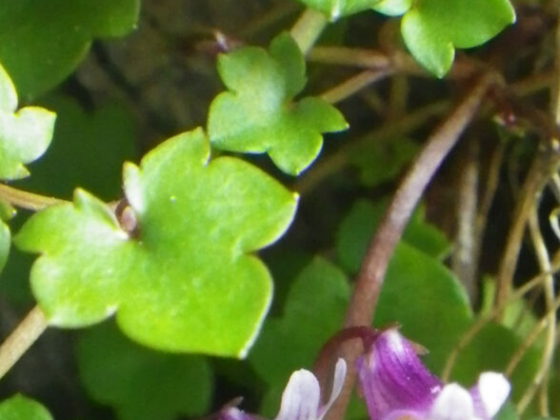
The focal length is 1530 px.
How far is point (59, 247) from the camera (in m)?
0.065
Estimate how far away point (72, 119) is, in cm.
9.2
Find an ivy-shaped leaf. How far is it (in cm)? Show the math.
Pixel: (166, 251)
Endpoints: (30, 280), (288, 225)
Span in pixels = sqrt((288 - 30)**2 + (280 - 225)**2) = 264 px
True span ~ 1.1 cm
Distance = focal length * true span / span in pixels = 1530 * 1.1 / 264 = 6.4 cm
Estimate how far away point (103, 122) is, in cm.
9.2
